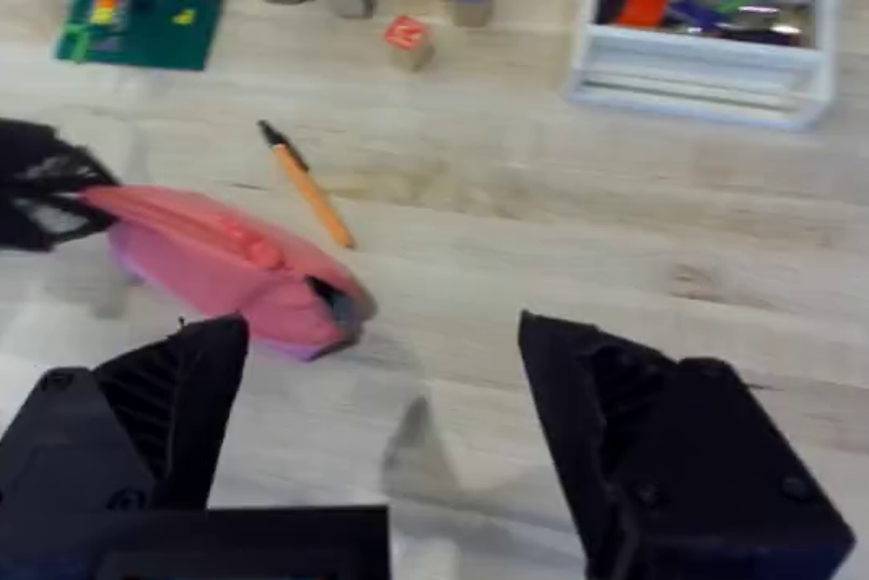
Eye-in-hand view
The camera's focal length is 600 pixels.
In the real world, the longest dimension of the pink pouch is about 22.3 centimeters.
Seen from the camera, of the pink pouch and the orange pen at pixel (287, 155) the further one is the orange pen.
